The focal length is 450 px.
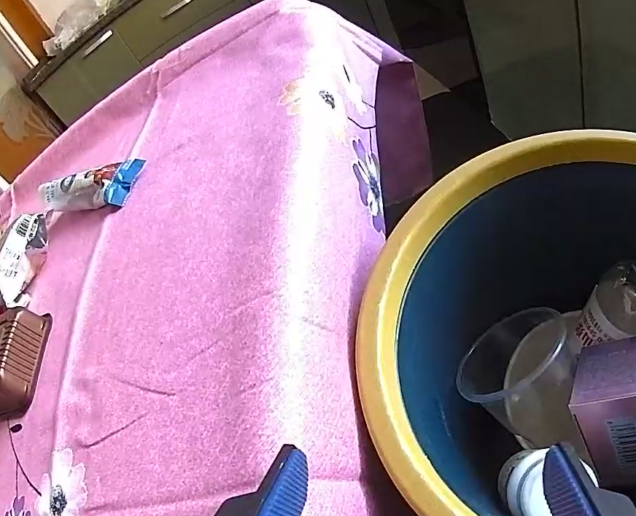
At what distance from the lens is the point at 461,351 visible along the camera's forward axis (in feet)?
0.849

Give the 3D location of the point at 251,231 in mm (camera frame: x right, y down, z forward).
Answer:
(-31, -13, 208)

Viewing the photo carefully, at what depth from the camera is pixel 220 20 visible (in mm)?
1563

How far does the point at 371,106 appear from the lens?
373 mm

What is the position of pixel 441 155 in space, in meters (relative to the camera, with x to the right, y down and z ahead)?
(0.318, -0.283, 1.160)

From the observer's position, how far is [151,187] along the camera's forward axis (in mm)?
294

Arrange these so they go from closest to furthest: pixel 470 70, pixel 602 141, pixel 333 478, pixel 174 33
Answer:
pixel 333 478 → pixel 602 141 → pixel 470 70 → pixel 174 33

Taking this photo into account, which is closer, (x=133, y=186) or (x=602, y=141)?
(x=602, y=141)

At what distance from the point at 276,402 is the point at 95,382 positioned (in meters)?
0.118

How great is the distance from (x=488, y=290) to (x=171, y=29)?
1.724 m

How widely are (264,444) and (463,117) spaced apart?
49.65 inches

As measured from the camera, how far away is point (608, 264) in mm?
241

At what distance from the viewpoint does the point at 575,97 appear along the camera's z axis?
2.142 feet

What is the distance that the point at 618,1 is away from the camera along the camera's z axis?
41.7 centimetres

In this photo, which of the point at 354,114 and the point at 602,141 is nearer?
the point at 602,141

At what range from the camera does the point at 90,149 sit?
0.443 metres

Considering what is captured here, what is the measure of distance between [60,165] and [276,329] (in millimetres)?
447

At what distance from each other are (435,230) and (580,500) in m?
0.167

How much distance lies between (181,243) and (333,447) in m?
0.139

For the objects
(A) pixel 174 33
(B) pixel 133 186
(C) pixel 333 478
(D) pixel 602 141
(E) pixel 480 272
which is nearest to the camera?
(C) pixel 333 478

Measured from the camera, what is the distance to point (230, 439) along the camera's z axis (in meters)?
0.147

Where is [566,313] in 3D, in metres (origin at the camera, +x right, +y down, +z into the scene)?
(0.162, 0.032, 0.263)

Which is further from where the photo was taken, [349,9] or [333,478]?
[349,9]
